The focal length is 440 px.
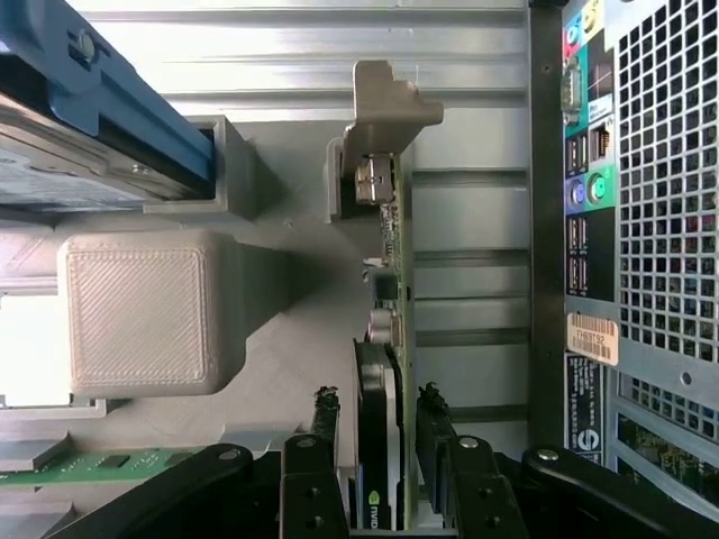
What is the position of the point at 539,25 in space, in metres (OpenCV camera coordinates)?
(0.083, -0.115, 0.201)

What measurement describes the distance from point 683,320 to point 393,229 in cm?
9.4

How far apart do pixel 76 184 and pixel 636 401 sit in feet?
0.760

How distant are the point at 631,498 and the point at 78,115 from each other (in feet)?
0.432

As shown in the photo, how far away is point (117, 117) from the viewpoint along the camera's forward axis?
0.337 ft

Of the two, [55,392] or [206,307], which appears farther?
[55,392]

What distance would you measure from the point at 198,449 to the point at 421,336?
12.1 centimetres

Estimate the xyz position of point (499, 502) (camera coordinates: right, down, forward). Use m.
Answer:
(0.026, 0.041, 0.079)

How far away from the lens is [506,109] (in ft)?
0.718

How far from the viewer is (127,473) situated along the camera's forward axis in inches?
7.53

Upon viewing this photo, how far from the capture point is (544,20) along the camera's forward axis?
0.659 ft

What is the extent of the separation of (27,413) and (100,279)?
179mm

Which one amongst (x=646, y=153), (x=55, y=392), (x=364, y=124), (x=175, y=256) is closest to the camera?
(x=175, y=256)

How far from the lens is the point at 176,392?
75mm

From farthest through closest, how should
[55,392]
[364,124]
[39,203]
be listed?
[55,392] > [39,203] > [364,124]

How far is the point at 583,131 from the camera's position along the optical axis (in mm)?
186

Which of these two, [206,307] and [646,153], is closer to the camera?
[206,307]

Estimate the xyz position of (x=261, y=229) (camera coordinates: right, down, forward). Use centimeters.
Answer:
(-4.7, -2.2, 21.2)

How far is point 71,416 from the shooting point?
20.0 cm

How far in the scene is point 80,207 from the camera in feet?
0.616

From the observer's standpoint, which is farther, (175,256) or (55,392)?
(55,392)

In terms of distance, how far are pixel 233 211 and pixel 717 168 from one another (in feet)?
0.533

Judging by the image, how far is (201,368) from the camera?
7.4 centimetres
